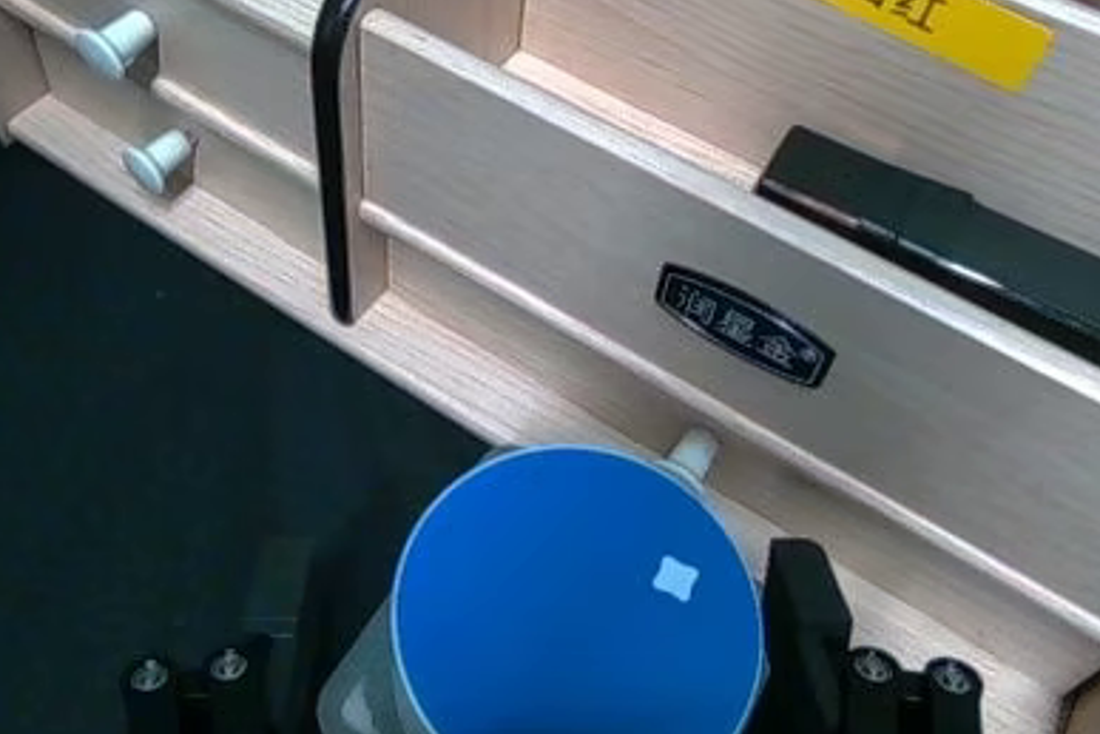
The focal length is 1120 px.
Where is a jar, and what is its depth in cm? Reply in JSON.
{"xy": [581, 621], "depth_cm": 16.0}
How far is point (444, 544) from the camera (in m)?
0.167
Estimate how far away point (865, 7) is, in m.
0.195
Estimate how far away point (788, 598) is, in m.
0.166
